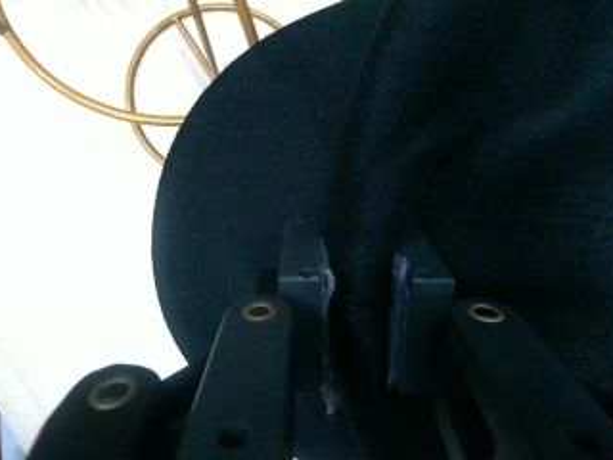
1. Is the point at (121, 64) farther from the camera than the point at (470, 163), or is it the other way around? Return JSON.
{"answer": "point at (121, 64)"}
2. At what distance from the camera does the point at (408, 209) appear in cm? Return JSON.
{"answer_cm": 9.6}
3. Guess how far the point at (10, 68) is from the lens. Give it in cm. Return JSON.
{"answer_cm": 34.5}
4. How far away from the viewer does the point at (23, 420) sit in cm? Return JSON.
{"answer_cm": 32.6}
5. i need the depth for the point at (68, 177)
Give it in cm. Return JSON.
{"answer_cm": 34.3}
